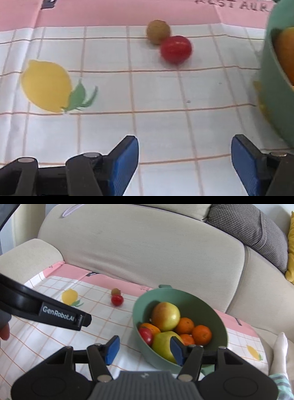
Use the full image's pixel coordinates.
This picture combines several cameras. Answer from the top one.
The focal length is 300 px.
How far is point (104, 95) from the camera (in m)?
0.268
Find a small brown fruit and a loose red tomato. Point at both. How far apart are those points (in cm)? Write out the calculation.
Small brown fruit: pixel (158, 32), depth ≈ 31.1 cm
Loose red tomato: pixel (176, 49), depth ≈ 29.5 cm
Gap in the image plane ≈ 2.7 cm
Depth gap = 31.1 − 29.5 = 1.6 cm
Total distance = √(gap in the image plane² + depth gap²) = √(2.7² + 1.6²) = 3.1 cm
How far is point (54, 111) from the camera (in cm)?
24.7
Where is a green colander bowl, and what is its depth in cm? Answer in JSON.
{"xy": [287, 124], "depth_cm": 23.6}
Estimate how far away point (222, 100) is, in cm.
28.6
